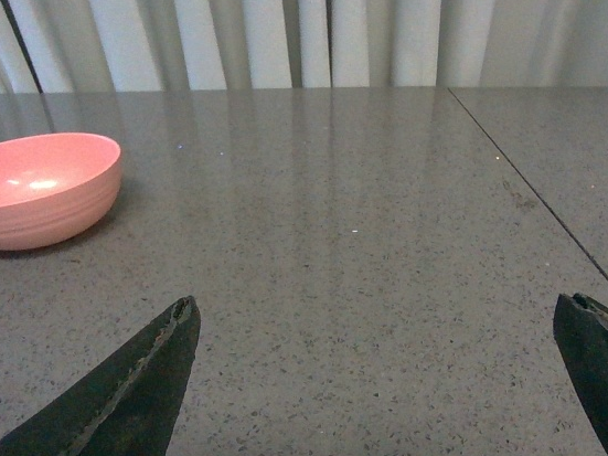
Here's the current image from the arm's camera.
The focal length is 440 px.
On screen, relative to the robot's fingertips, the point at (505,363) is lower.
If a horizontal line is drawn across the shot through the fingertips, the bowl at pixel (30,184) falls above it.
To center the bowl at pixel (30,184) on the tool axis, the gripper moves 26.7 centimetres to the left and 10.2 centimetres down.
